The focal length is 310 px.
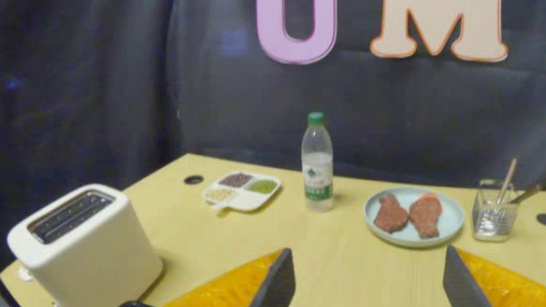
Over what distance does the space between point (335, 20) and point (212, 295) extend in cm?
83.9

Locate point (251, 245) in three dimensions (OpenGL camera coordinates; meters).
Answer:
(-0.051, -0.197, -0.558)

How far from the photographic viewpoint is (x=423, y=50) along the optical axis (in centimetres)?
68.5

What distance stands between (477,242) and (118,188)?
1.043 metres

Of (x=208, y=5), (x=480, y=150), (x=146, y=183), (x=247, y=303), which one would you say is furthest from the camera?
(x=208, y=5)

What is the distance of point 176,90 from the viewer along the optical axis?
104.7cm

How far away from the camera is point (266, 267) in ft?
0.430

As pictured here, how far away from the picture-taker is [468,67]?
2.104 feet

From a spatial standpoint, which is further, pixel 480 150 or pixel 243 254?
pixel 480 150

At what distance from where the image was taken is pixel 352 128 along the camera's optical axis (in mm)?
862

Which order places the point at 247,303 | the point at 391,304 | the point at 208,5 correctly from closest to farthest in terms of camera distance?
the point at 247,303, the point at 391,304, the point at 208,5

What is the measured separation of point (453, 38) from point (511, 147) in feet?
1.273

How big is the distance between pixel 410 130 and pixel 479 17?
411 millimetres

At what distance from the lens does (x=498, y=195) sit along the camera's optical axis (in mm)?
469

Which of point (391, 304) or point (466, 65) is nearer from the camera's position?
point (391, 304)

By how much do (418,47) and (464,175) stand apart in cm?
44.5

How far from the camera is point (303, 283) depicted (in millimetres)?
452

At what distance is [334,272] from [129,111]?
847 mm

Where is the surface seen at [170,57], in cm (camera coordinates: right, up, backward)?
(-38.9, 37.2, -101.2)

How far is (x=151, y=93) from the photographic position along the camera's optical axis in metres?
1.003

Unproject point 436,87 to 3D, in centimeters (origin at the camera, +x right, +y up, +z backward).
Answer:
(41.9, 20.3, -70.4)

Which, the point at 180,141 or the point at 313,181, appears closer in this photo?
the point at 313,181

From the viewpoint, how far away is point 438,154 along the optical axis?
768mm
